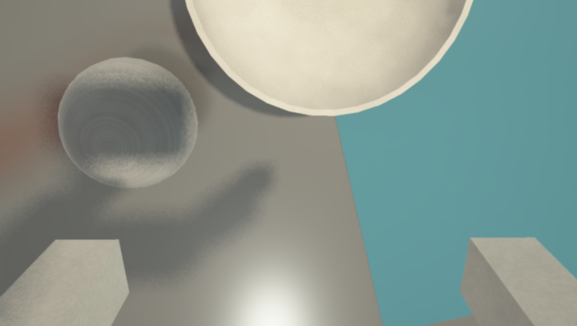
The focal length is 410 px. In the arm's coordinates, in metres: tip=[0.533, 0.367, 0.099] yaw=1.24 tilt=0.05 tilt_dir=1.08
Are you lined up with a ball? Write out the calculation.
Ball: pixel (127, 122)
Where the gripper would land: (278, 91)
Offset right in the picture ≈ -0.067 m
Offset up in the picture ≈ 0.001 m
Picture right, in the arm's axes = (cos(yaw), sin(yaw)) = (cos(1.24), sin(1.24)) = (0.325, 0.946)
Picture up, in the arm's axes = (-sin(yaw), cos(yaw)) = (-0.946, 0.325)
Move = offset right × picture right + offset up × picture up = -0.067 × (0.325, 0.946) + 0.001 × (-0.946, 0.325) = (-0.023, -0.063) m
Target = tip + move = (0.533, 0.367) + (-0.023, -0.063) = (0.510, 0.304) m
Distance to move = √((-0.023)² + (-0.063)²) = 0.067 m
Lined up (within 0.02 m)? 0.067 ≥ 0.02, so no
